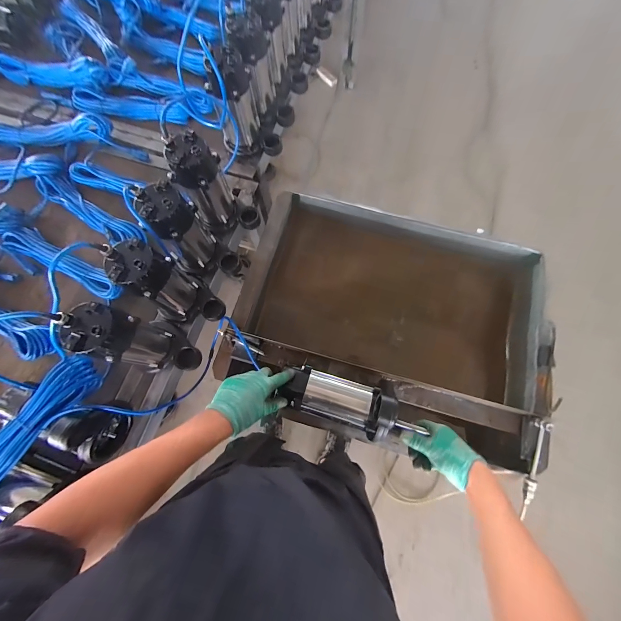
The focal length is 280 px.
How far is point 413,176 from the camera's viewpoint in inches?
72.62

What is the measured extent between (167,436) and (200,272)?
0.408 metres

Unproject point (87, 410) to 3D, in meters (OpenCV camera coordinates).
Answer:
(-0.423, 0.189, 0.536)

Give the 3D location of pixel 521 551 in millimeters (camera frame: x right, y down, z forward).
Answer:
(267, 306, 359)

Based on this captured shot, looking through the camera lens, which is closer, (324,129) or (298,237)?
(298,237)

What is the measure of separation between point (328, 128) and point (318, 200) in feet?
3.778

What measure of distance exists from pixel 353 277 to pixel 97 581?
776mm

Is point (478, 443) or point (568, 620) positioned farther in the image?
point (478, 443)

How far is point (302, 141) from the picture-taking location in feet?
5.522

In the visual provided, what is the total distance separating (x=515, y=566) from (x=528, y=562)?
0.057ft

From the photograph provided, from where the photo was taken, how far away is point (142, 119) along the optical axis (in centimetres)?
85.4

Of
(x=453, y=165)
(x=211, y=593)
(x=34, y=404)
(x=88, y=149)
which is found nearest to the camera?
(x=211, y=593)

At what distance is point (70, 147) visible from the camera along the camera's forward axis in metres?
0.793

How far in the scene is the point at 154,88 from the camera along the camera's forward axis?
0.869 meters

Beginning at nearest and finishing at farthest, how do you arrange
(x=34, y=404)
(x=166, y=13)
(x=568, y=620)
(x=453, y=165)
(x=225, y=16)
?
(x=568, y=620), (x=34, y=404), (x=225, y=16), (x=166, y=13), (x=453, y=165)

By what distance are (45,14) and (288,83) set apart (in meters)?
0.877

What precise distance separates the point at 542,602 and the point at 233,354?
60.7 cm

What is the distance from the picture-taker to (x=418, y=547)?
1.182 m

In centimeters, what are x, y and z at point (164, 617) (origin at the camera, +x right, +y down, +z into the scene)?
(-8.9, 18.9, 17.4)

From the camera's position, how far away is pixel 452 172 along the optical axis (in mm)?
1825

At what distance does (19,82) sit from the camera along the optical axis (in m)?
0.907

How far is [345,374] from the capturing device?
66.7 cm

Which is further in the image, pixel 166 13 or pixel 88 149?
pixel 166 13
